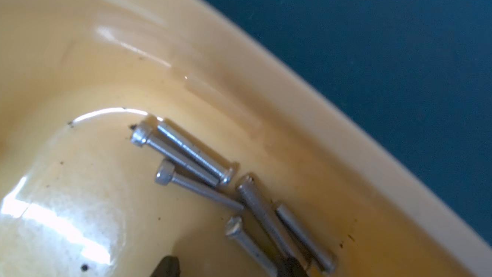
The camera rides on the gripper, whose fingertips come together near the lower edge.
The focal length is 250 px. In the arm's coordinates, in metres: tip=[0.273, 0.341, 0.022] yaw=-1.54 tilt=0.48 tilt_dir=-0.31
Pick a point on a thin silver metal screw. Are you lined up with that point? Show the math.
Thin silver metal screw: pixel (237, 233)
Going straight down, the gripper lands at: (216, 266)
Offset right in the picture ~ 0.008 m
Offset up in the picture ~ 0.013 m
Picture right, in the arm's axes = (cos(yaw), sin(yaw)) = (cos(-1.54), sin(-1.54)) = (0.031, -1.000)
Picture up, in the arm's axes = (-sin(yaw), cos(yaw)) = (1.000, 0.031)
Move = offset right * picture right + offset up * picture up = 0.008 * (0.031, -1.000) + 0.013 * (1.000, 0.031) = (0.013, -0.008) m
Target = tip + move = (0.273, 0.341) + (0.013, -0.008) = (0.286, 0.333) m
Distance to move = sqrt(0.013**2 + (-0.008)**2) = 0.015 m
Lined up (within 0.02 m)? 0.015 < 0.02, so yes
